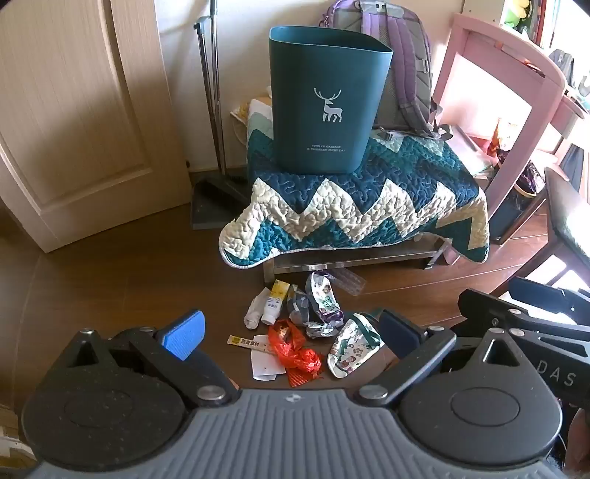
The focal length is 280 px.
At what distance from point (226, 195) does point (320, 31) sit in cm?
65.9

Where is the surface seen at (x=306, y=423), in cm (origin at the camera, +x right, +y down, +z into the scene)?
(0.3, 3.8, 5.0)

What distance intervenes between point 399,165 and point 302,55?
0.386 m

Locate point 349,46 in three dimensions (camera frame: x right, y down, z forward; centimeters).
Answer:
(13.4, -46.1, 50.9)

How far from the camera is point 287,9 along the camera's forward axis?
59.6 cm

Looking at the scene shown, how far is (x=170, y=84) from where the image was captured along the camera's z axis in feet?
2.425

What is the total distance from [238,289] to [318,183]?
460 mm

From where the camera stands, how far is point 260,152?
63.6cm

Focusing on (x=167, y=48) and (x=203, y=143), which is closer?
(x=167, y=48)

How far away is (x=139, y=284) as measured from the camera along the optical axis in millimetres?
852

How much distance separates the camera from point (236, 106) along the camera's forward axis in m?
0.850

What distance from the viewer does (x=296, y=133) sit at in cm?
50.0

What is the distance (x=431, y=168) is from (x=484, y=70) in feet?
1.404

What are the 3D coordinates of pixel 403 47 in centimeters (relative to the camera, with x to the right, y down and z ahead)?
(31.5, -55.6, 58.4)

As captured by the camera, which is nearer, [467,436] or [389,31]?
[467,436]

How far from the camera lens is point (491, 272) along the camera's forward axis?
0.939m

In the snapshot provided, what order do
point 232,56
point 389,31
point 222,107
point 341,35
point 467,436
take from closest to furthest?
point 467,436, point 341,35, point 389,31, point 232,56, point 222,107

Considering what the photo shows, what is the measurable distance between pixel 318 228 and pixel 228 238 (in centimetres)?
19.9

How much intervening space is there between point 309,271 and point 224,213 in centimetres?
40.4

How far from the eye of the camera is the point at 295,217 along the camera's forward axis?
584 mm

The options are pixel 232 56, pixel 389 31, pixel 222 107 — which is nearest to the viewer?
pixel 389 31

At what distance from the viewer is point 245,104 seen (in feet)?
2.758

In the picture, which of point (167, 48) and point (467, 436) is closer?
point (467, 436)
